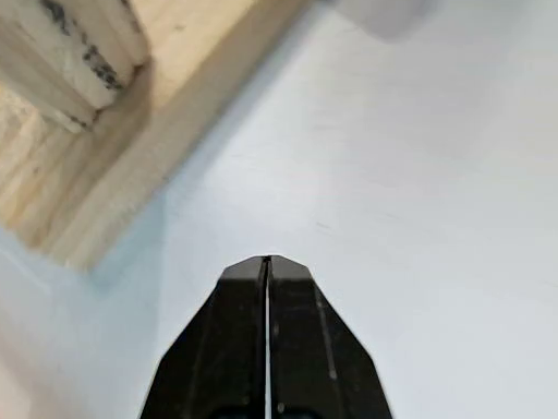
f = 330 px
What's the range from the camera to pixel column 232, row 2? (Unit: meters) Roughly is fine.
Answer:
approx. 0.14 m
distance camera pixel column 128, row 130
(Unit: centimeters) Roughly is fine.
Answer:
approx. 12 cm
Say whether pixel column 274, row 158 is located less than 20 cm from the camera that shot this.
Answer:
yes
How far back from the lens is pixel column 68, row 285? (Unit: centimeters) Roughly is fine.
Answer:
approx. 12 cm
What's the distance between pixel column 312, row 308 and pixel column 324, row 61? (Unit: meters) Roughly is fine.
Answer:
approx. 0.13 m
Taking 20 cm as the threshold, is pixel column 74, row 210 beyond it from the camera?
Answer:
no
